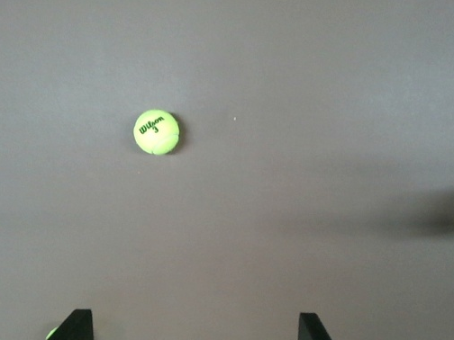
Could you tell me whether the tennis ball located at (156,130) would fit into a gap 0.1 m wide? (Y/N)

Y

